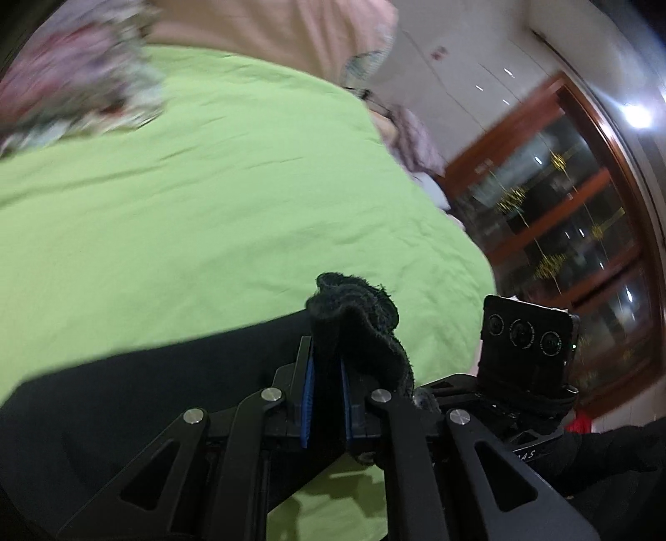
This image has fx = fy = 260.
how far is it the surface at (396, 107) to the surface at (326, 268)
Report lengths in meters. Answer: Best guess: 1.505 meters.
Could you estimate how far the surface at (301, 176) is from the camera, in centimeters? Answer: 36.9 centimeters or so.
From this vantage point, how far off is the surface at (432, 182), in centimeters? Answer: Looks like 152.4 centimeters.
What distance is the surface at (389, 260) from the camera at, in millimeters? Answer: 355 millimeters, roughly.
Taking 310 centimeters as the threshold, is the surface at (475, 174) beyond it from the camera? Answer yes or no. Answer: no
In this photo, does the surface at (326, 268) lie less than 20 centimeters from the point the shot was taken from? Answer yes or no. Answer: no
